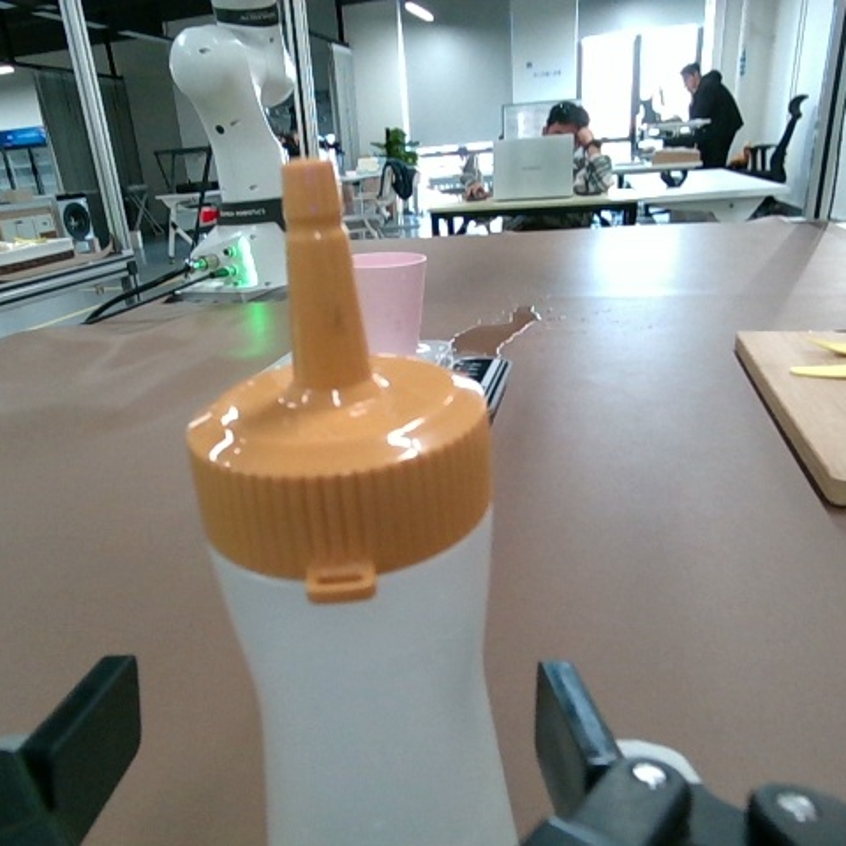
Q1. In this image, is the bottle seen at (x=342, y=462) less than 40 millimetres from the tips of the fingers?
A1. no

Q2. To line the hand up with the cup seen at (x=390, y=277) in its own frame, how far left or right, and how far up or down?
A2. right 16 millimetres, then up 131 millimetres

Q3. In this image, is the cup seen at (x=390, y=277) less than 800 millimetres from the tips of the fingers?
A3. yes

